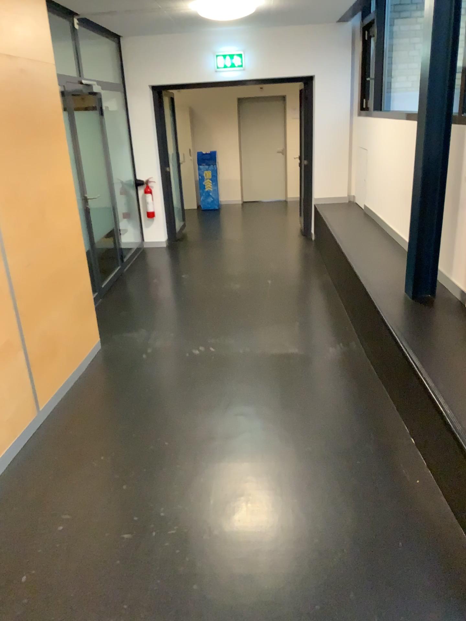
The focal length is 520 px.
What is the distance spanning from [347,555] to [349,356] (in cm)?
197

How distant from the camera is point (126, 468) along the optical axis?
8.23 feet

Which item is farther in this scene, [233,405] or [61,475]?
[233,405]

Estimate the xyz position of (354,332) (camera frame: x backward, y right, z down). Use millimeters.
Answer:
(-4129, 976, 229)

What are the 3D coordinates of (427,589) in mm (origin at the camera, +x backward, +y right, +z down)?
(-1735, 654, 958)

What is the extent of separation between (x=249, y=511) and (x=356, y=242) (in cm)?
324

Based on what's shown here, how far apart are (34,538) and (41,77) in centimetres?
258

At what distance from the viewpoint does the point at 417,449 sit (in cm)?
236

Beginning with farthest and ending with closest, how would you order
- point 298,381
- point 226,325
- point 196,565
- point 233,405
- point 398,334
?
point 226,325 → point 298,381 → point 233,405 → point 398,334 → point 196,565

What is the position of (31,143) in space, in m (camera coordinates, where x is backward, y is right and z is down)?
(-2.97, -1.15, -0.92)

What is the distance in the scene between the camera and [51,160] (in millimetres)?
3238

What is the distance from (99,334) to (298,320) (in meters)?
1.69

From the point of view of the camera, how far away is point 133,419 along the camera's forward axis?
2977mm

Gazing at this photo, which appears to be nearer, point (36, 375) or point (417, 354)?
point (417, 354)

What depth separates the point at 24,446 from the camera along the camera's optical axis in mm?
2717

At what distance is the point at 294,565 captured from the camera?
6.09 feet

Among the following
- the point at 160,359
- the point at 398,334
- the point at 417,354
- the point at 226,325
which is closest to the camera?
the point at 417,354

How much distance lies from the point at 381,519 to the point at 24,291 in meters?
2.09

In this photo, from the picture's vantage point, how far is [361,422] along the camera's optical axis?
284cm

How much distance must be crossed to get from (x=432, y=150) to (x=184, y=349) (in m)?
2.19

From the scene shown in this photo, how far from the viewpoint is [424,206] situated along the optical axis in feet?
10.7

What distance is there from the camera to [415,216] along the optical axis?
130 inches
